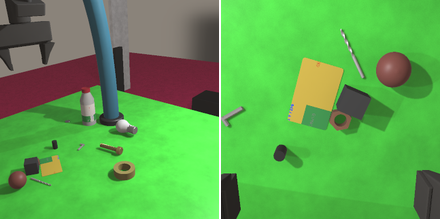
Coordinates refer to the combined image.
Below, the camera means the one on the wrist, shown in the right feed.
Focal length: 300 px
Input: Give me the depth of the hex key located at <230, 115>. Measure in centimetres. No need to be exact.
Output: 40 centimetres.
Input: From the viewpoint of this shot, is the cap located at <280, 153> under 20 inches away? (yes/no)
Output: Yes.
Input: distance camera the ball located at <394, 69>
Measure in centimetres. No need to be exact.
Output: 35 centimetres.
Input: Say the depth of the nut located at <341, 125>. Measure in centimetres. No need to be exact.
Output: 40 centimetres.
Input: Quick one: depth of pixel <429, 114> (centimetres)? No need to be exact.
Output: 41 centimetres.
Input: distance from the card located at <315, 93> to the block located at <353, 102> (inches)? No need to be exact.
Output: 2 inches.
